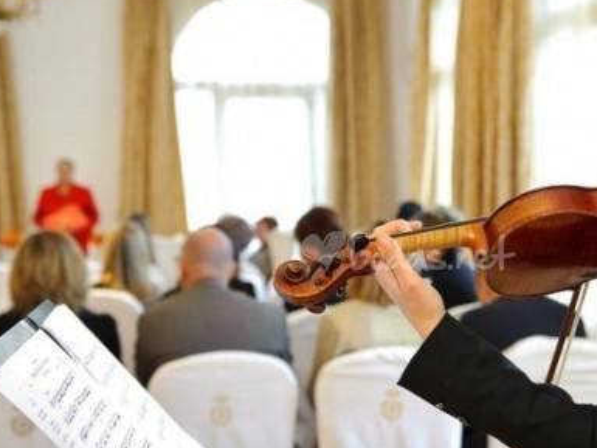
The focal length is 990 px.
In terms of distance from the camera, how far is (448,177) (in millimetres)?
7549

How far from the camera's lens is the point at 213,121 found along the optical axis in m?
10.0

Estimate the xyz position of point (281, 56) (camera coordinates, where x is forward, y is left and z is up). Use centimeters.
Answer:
(1019, 16, 170)

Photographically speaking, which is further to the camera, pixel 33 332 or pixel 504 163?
pixel 504 163

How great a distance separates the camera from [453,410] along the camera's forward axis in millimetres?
1068

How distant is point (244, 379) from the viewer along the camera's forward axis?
9.11ft

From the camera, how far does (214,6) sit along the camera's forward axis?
1005cm

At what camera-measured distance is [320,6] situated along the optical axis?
32.8 feet

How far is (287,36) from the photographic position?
33.5 feet

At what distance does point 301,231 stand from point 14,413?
1517mm

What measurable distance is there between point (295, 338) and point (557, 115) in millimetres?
2235

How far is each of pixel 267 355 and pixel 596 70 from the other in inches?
108

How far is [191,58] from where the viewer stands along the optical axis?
10.1 m

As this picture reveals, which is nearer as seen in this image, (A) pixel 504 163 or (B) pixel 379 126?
(A) pixel 504 163

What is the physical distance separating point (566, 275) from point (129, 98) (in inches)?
346

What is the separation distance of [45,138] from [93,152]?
0.46 m

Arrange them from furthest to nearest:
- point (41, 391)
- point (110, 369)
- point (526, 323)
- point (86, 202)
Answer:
point (86, 202), point (526, 323), point (110, 369), point (41, 391)

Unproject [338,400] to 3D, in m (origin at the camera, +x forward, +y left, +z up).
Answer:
(2.79, -0.11, -0.50)

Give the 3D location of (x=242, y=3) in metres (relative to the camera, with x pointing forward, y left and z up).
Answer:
(10.15, 0.55, 2.21)

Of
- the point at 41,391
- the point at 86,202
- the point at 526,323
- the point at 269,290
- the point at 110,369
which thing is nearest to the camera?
the point at 41,391

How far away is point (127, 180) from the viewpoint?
9.68 meters

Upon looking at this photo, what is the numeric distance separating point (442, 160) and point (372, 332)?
481cm

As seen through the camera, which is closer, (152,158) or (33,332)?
(33,332)
